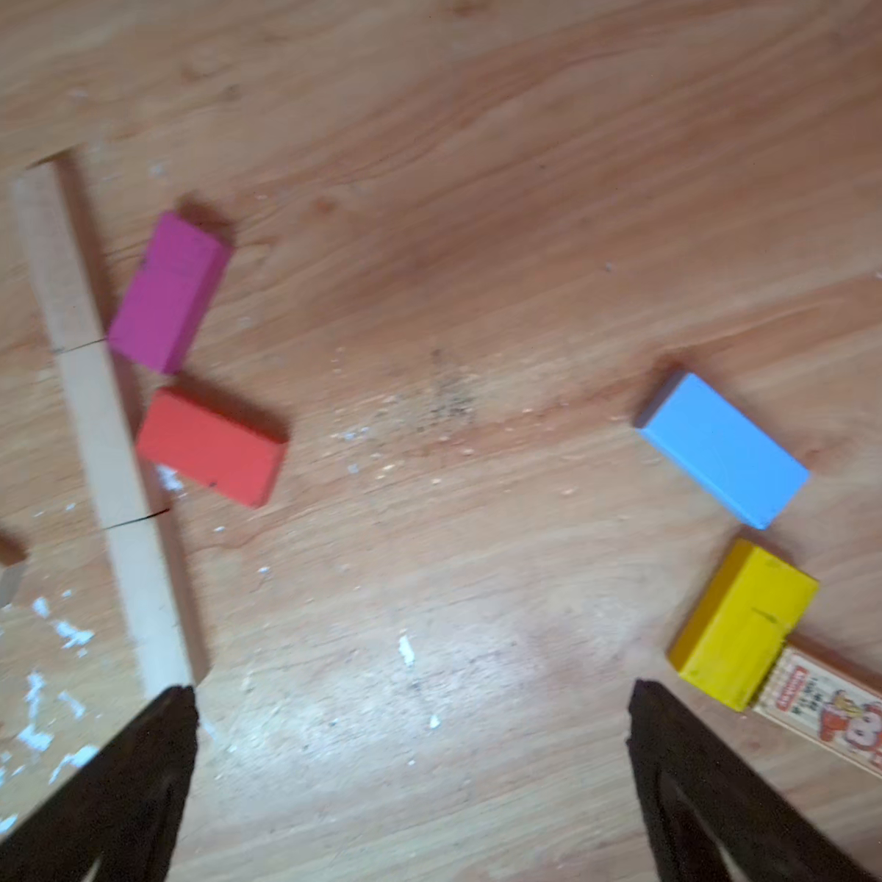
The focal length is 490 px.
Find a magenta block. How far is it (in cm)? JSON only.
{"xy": [162, 310], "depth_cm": 21.6}
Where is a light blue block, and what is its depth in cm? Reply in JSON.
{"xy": [691, 424], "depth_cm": 19.9}
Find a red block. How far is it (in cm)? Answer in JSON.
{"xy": [216, 451], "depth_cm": 21.7}
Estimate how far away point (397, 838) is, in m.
0.23
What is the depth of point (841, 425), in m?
0.21
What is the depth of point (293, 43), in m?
0.22
